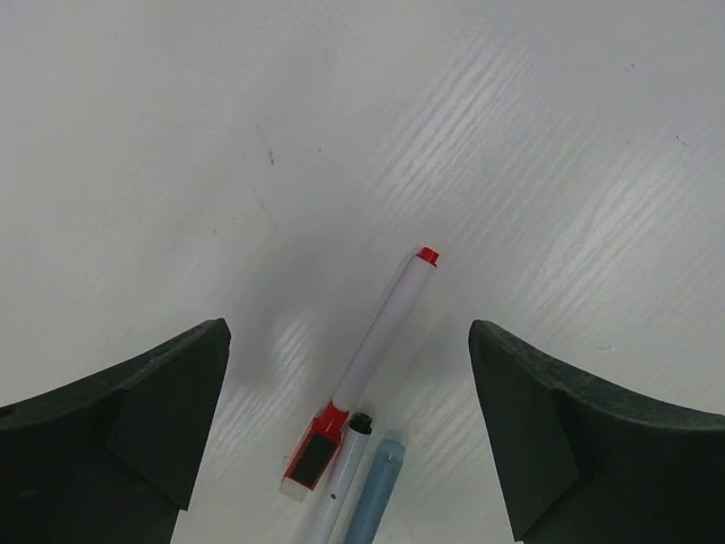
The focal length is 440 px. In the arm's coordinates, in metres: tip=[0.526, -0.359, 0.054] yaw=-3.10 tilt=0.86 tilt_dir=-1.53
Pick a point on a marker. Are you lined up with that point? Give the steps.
Marker: pixel (318, 447)
Spot straight below the gripper: (351, 316)
Offset right in the picture ~ -0.013 m
Offset up in the picture ~ -0.050 m
Picture right, in the arm's axes = (cos(yaw), sin(yaw)) = (cos(-3.10), sin(-3.10)) = (-0.999, -0.042)
Picture up, in the arm's axes = (-sin(yaw), cos(yaw)) = (0.042, -0.999)
Move = offset right * picture right + offset up * picture up = -0.013 * (-0.999, -0.042) + (-0.050) * (0.042, -0.999) = (0.011, 0.050) m
New position = tip + move = (0.526, -0.359) + (0.011, 0.050) = (0.537, -0.309) m
Length of the move = sqrt(0.011**2 + 0.050**2) = 0.051 m
Lined up (within 0.02 m)? 0.051 >= 0.02, so no
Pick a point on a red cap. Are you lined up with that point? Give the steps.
Red cap: pixel (426, 254)
Spot straight below the gripper: (351, 316)
Offset right in the picture ~ 0.030 m
Offset up in the picture ~ 0.025 m
Picture right, in the arm's axes = (cos(yaw), sin(yaw)) = (cos(-3.10), sin(-3.10)) = (-0.999, -0.042)
Picture up, in the arm's axes = (-sin(yaw), cos(yaw)) = (0.042, -0.999)
Move = offset right * picture right + offset up * picture up = 0.030 * (-0.999, -0.042) + 0.025 * (0.042, -0.999) = (-0.029, -0.026) m
New position = tip + move = (0.526, -0.359) + (-0.029, -0.026) = (0.497, -0.385) m
Length of the move = sqrt((-0.029)**2 + (-0.026)**2) = 0.039 m
Lined up (within 0.02 m)? 0.039 >= 0.02, so no
